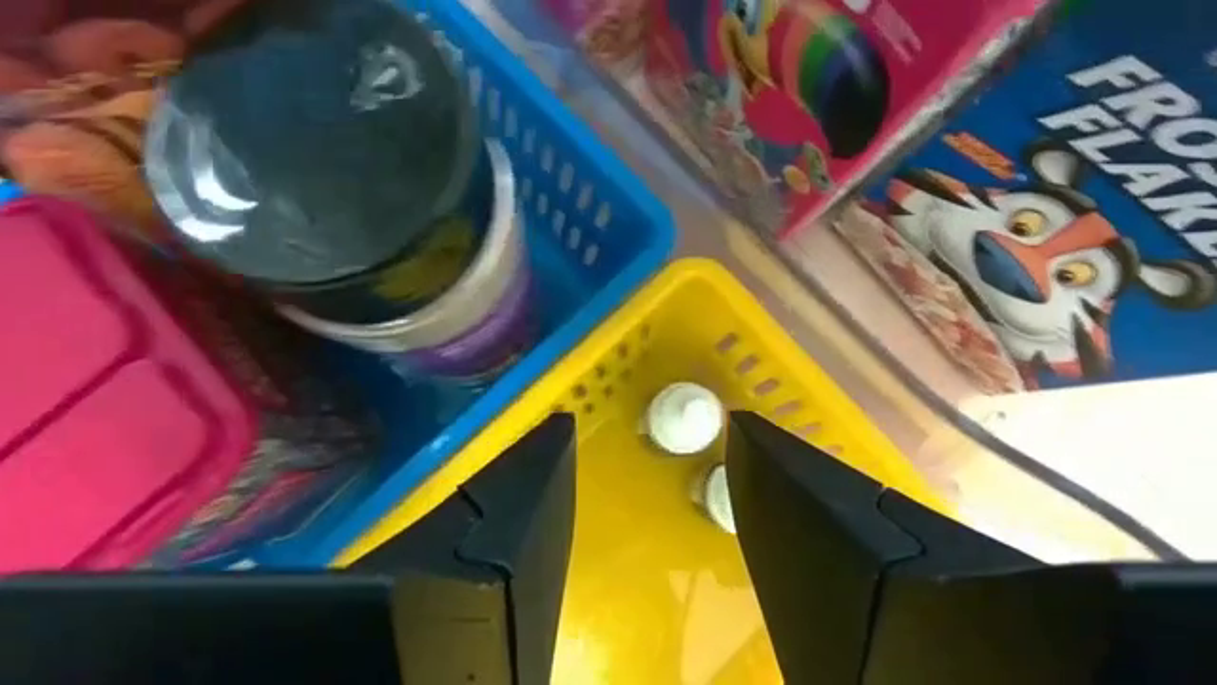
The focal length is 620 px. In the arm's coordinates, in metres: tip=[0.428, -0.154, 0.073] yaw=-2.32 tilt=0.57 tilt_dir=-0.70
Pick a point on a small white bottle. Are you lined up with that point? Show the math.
Small white bottle: at (683, 417)
Spot straight below the gripper: (654, 452)
Gap right in the image ≈ 0.006 m
Gap up in the image ≈ 0.007 m
Image right, in the arm's axes = (cos(yaw), sin(yaw)) = (cos(-2.32), sin(-2.32)) = (-0.681, -0.732)
Image up, in the arm's axes = (-sin(yaw), cos(yaw)) = (0.732, -0.681)
Move = gap right × image right + gap up × image up = 0.006 × (-0.681, -0.732) + 0.007 × (0.732, -0.681) = (0.001, -0.009) m
Target = tip + move = (0.428, -0.154) + (0.001, -0.009) = (0.429, -0.163) m
Length of the move = √(0.001² + (-0.009)²) = 0.009 m
Lined up (within 0.02 m)? 0.009 < 0.02, so yes
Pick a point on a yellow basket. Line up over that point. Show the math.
Yellow basket: at (628, 590)
Spot straight below the gripper: (654, 452)
Gap right in the image ≈ -0.007 m
Gap up in the image ≈ -0.038 m
Image right, in the arm's axes = (cos(yaw), sin(yaw)) = (cos(-2.32), sin(-2.32)) = (-0.681, -0.732)
Image up, in the arm's axes = (-sin(yaw), cos(yaw)) = (0.732, -0.681)
Move = gap right × image right + gap up × image up = -0.007 × (-0.681, -0.732) + (-0.038) × (0.732, -0.681) = (-0.023, 0.031) m
Target = tip + move = (0.428, -0.154) + (-0.023, 0.031) = (0.405, -0.123) m
Length of the move = √((-0.023)² + 0.031²) = 0.039 m
Lined up before the move (within 0.02 m)? 0.039 ≥ 0.02, so no
